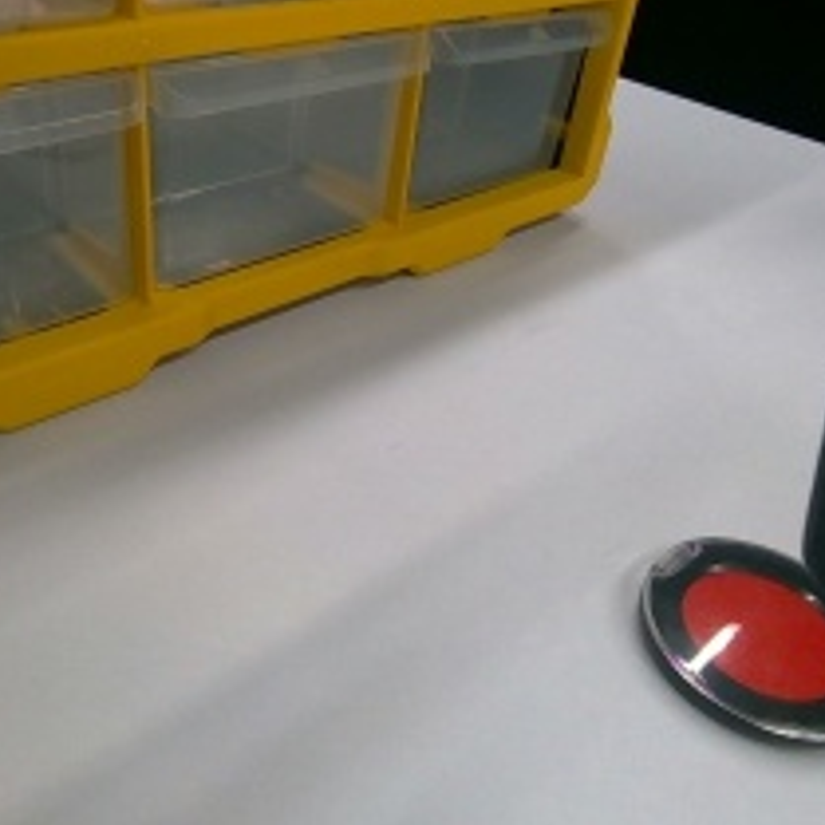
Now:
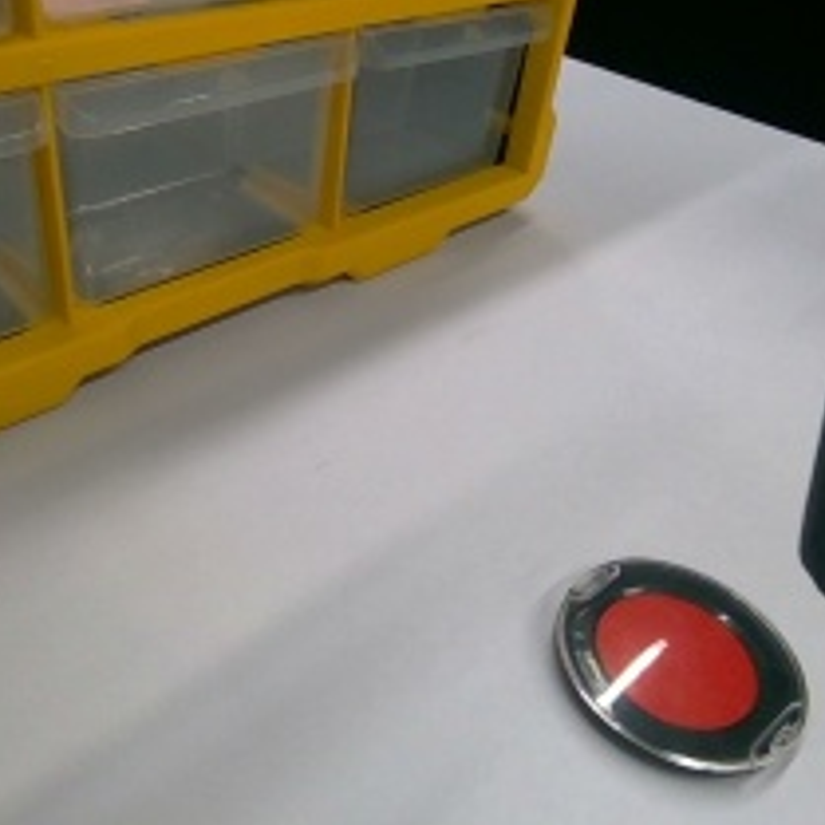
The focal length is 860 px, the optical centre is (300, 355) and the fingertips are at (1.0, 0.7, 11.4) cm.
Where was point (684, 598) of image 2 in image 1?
[769, 576]
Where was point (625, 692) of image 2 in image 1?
[715, 664]
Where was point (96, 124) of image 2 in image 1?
[189, 104]
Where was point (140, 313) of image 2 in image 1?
[213, 298]
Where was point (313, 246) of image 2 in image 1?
[379, 240]
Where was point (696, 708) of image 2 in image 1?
[788, 680]
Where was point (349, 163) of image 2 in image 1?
[415, 160]
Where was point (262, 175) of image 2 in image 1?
[325, 172]
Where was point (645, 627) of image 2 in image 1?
[731, 602]
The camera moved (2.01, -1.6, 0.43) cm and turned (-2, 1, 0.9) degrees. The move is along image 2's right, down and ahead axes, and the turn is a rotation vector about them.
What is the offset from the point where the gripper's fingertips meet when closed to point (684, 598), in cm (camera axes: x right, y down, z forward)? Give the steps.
Same point in image 1: (769, 576)
Lens distortion: small
With the camera's turn undone = (769, 576) rotated by (2, -1, -0.9) degrees = (749, 535)
Parallax in x = 749 - 684 = 65 px
Pixels from centre = 749 - 300 = 449 px
Depth = (focal length × move right - pixels from centre × move ahead) / parallax = (860 × 2.01 - 449 × 0.43) / 65 = (1728.6 - 193.07) / 65 = 1535.53 / 65 = 23.6 cm
Right of the camera = (x - centre x) × depth / focal length = (684 - 300) × 23.6 / 860 = 10.5 cm
Down from the camera = (y - centre y) × depth / focal length = (598 - 355) × 23.6 / 860 = 6.7 cm
From the fingertips = (right, down, depth) - fingertips = (10.5, 6.7, 23.6) - (1.0, 0.7, 11.4) = (9.5, 6.0, 12.2) cm
Would the fingertips close on that exact spot? no
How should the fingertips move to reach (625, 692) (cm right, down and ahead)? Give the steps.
Same point in image 1: (715, 664)
Lens distortion: small
With the camera's turn undone = (715, 664) rotated by (2, -1, -0.9) degrees = (696, 622)
Parallax in x = 696 - 625 = 71 px
Pixels from centre = 696 - 300 = 396 px
Depth = (focal length × move right - pixels from centre × move ahead) / parallax = (860 × 2.01 - 396 × 0.43) / 71 = (1728.6 - 170.28) / 71 = 1558.32 / 71 = 21.9 cm
Right of the camera = (x - centre x) × depth / focal length = (625 - 300) × 21.9 / 860 = 8.3 cm
Down from the camera = (y - centre y) × depth / focal length = (692 - 355) × 21.9 / 860 = 8.6 cm
From the fingertips = (right, down, depth) - fingertips = (8.3, 8.6, 21.9) - (1.0, 0.7, 11.4) = (7.3, 7.9, 10.5) cm
Would the fingertips close on that exact spot? no
